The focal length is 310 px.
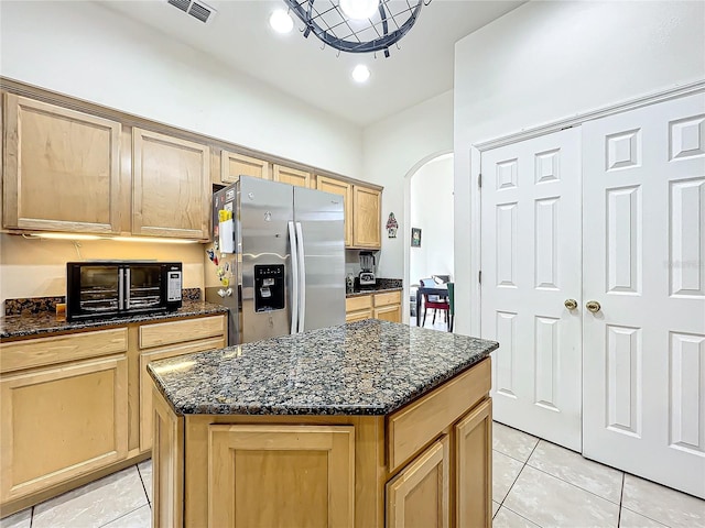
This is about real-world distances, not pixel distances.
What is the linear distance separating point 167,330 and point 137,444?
0.69m

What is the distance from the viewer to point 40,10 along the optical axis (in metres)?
2.03

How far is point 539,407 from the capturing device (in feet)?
7.05

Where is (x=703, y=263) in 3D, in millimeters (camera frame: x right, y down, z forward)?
(1795, -3, 1589)

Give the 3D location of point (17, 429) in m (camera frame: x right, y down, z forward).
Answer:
(-1.64, 0.81, 1.52)

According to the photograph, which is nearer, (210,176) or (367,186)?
(210,176)

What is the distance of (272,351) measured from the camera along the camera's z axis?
1.17 metres

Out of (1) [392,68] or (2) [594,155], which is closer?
(2) [594,155]

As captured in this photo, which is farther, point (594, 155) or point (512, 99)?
point (512, 99)

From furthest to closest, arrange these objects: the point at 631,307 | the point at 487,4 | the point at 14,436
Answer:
the point at 487,4
the point at 631,307
the point at 14,436

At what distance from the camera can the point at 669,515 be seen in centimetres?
150

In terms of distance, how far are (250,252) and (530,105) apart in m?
2.23

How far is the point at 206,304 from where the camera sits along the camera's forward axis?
2551 mm

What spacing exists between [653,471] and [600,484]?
0.30 metres

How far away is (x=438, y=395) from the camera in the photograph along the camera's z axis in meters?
0.95

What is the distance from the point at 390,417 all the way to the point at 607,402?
1.86 m

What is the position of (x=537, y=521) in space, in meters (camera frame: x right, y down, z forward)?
(0.88, 1.24, 1.49)

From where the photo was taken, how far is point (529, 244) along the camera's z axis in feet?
7.18

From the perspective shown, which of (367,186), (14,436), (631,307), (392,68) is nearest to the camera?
(14,436)

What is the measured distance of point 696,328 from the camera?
161cm

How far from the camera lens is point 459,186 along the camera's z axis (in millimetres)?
2543

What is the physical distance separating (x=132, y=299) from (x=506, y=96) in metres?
2.93

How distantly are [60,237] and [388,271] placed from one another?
10.2 ft
